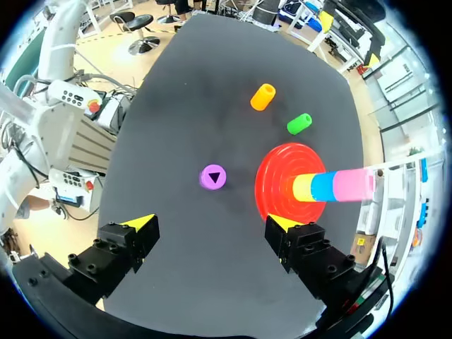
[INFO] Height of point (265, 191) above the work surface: 23 mm.
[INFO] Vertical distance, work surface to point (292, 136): 0 mm.
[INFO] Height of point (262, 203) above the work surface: 18 mm.
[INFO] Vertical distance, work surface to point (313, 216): 25 mm.
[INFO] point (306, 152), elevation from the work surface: 22 mm.
